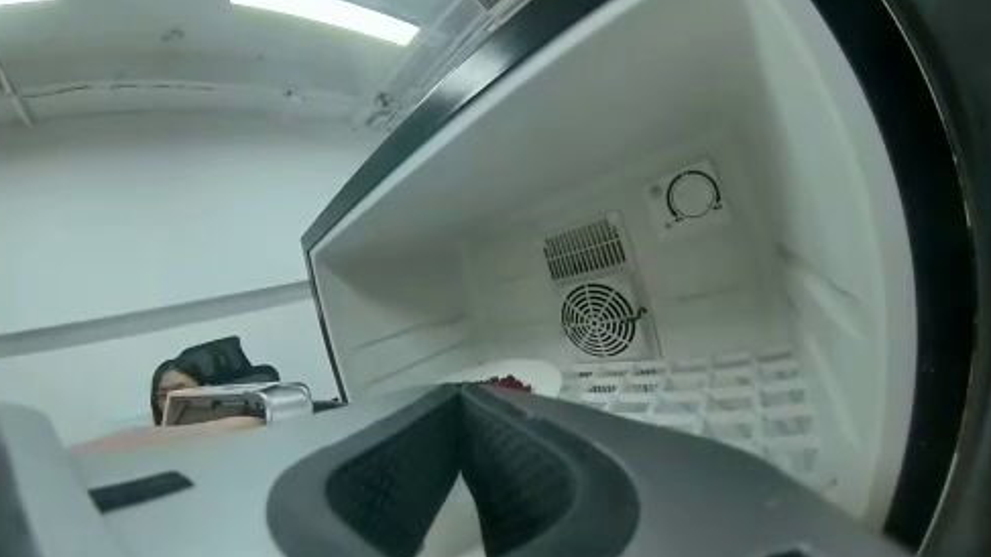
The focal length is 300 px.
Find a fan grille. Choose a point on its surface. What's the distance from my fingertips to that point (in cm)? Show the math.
Where the fingertips would meet: at (443, 379), depth ≈ 10.7 cm
Fan grille: at (603, 318), depth ≈ 27.7 cm
Ahead = object depth - fingertip depth = 27.7 - 10.7 = 17.0 cm
Right of the fingertips ≈ 14.4 cm
Down from the fingertips ≈ 2.8 cm
Distance = √(ahead² + right² + down²) = √(17.0² + 14.4² + 2.8²) = 22.5 cm
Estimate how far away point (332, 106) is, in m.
2.75
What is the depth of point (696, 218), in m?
0.22
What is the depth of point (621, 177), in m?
0.26
